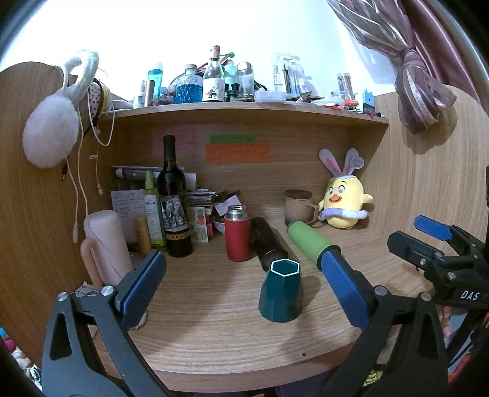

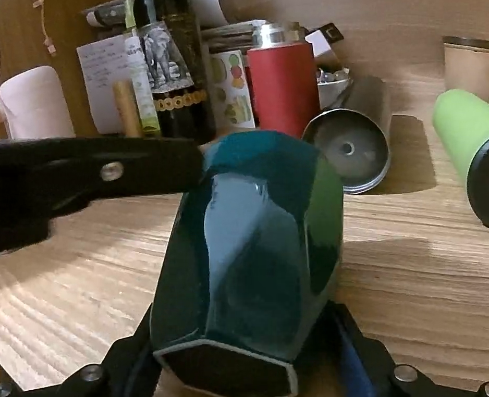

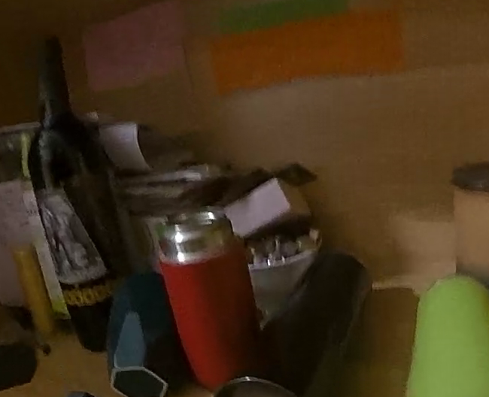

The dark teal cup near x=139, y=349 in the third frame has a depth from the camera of 12.4 in.
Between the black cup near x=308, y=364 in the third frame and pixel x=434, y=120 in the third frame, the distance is 11.3 in.
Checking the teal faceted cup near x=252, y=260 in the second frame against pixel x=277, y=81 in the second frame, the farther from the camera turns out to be pixel x=277, y=81 in the second frame.
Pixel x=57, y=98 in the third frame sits 15.3 in from the camera.
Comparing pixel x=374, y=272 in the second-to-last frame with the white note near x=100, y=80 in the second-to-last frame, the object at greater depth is the white note near x=100, y=80 in the second-to-last frame.
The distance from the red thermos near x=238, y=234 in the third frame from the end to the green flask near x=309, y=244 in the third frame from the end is 6.4 in.
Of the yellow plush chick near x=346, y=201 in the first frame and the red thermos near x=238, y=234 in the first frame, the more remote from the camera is the yellow plush chick.
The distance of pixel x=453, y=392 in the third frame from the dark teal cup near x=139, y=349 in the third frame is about 8.5 in.
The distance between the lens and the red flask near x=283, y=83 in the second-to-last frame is 10.6 in.
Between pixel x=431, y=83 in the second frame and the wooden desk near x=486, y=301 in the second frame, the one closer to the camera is the wooden desk near x=486, y=301 in the second frame.
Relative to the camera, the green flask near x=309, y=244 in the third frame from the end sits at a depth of 15.7 in.
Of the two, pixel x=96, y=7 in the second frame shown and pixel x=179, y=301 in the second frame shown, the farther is pixel x=96, y=7 in the second frame shown.
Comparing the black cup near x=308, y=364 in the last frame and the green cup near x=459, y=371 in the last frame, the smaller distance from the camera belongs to the green cup.
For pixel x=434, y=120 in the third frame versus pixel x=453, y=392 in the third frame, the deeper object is pixel x=434, y=120 in the third frame.
